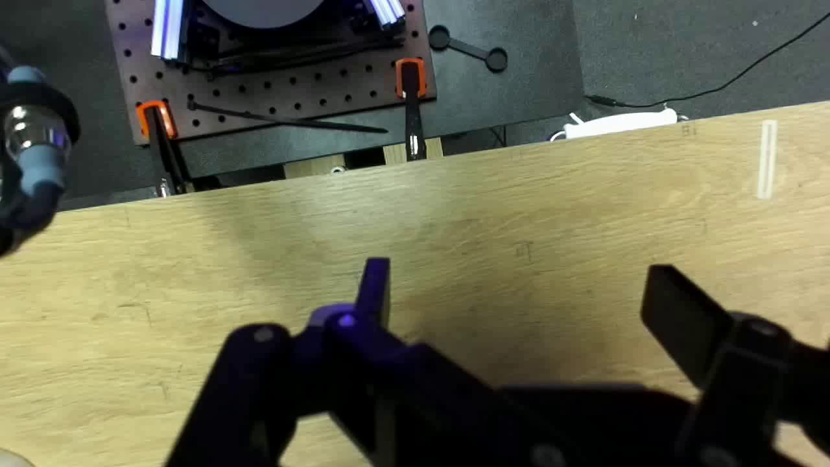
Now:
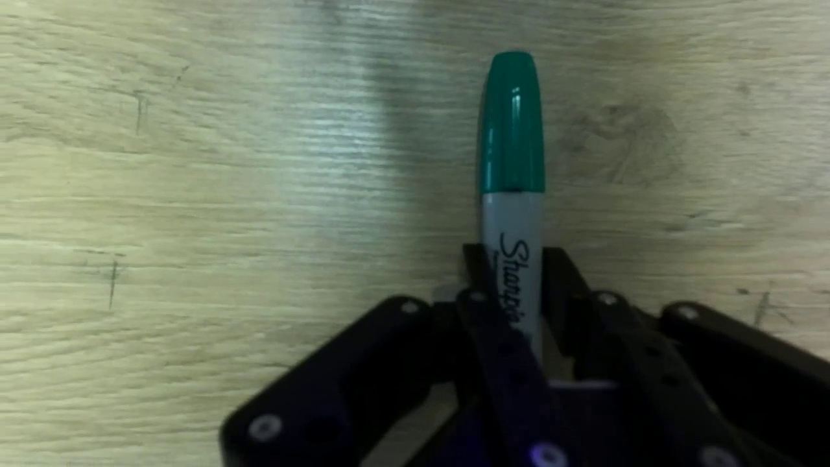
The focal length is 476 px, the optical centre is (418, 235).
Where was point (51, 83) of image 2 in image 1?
[116, 388]
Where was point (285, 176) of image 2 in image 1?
hidden
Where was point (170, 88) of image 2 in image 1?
[176, 377]
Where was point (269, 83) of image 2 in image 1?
hidden
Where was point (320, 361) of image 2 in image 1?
on the gripper
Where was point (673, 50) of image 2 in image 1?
[430, 298]
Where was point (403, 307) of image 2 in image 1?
on the gripper
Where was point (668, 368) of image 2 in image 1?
on the gripper
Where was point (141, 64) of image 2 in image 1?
[158, 369]
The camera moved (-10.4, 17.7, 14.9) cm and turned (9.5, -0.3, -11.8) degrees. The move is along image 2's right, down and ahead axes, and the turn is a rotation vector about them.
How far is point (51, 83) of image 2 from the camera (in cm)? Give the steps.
In image 1: (116, 388)
Lens distortion: small
With the camera's turn undone = (116, 388) rotated by (-9.5, 0.3, 11.8) degrees = (67, 409)
Parallax in y = 409 - 83 = 326 px
Pixels from centre = 409 - 235 = 174 px
Depth = (focal length * move down - pixels from centre * move ahead) / parallax = (476 * 17.7 - 174 * 14.9) / 326 = (8425.2 - 2592.6) / 326 = 5832.6 / 326 = 17.9 cm
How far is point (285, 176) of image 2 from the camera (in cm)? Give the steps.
In image 1: hidden, so can't triangulate
Estimated depth ≈ 17.8 cm
